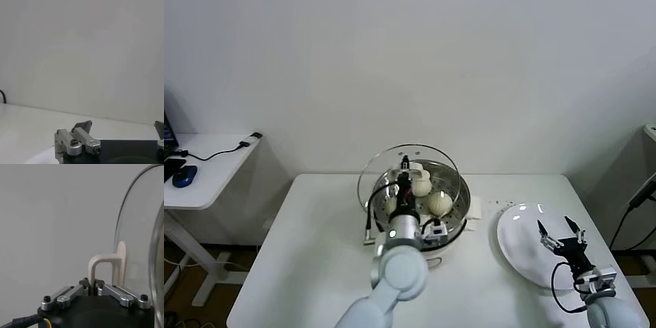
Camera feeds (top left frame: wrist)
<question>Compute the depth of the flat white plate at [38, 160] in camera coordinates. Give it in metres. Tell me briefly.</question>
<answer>From the viewpoint of this photo, the flat white plate at [38, 160] is 0.32 metres away.</answer>
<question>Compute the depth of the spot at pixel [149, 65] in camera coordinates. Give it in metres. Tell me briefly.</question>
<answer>From the viewpoint of this photo, the spot at pixel [149, 65] is 0.49 metres away.</answer>
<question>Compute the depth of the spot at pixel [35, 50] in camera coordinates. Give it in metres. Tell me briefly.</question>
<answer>From the viewpoint of this photo, the spot at pixel [35, 50] is 0.59 metres away.</answer>
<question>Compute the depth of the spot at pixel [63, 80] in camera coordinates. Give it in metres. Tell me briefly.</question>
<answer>From the viewpoint of this photo, the spot at pixel [63, 80] is 0.58 metres away.</answer>
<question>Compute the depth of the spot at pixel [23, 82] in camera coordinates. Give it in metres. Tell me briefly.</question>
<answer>From the viewpoint of this photo, the spot at pixel [23, 82] is 0.62 metres away.</answer>
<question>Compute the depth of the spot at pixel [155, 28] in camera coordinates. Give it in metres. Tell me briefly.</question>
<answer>From the viewpoint of this photo, the spot at pixel [155, 28] is 0.47 metres away.</answer>
